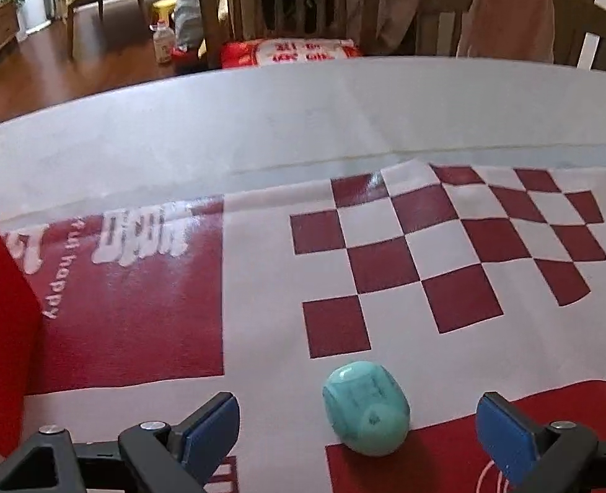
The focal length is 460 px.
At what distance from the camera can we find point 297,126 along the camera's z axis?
351 millimetres

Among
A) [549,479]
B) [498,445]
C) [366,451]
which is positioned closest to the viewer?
[549,479]

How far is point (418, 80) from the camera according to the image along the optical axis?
0.409m

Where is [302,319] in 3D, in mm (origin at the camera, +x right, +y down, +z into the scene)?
(-1, 34, 219)

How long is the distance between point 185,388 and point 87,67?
2.979 metres

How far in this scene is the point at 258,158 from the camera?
12.67 inches

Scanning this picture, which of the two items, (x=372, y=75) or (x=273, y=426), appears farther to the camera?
(x=372, y=75)

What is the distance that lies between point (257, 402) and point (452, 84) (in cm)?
34.7

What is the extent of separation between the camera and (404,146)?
1.070ft

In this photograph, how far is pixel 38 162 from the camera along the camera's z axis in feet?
1.144

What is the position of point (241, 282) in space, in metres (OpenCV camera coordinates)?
(-0.031, 0.018, 0.237)

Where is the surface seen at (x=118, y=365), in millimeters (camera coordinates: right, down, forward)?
(-89, 54, 204)

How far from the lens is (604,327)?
200 millimetres

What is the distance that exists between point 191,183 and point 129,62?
104.33 inches

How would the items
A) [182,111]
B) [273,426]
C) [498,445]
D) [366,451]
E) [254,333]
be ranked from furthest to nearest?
[182,111]
[254,333]
[273,426]
[366,451]
[498,445]

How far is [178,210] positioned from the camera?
283mm

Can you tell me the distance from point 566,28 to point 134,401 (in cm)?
99.2

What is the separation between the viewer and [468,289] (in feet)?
0.713

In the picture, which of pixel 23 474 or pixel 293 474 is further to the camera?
pixel 293 474

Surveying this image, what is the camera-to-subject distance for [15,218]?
0.296m

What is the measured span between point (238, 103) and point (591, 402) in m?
0.341

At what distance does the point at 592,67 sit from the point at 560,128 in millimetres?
651

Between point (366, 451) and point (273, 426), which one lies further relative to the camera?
point (273, 426)
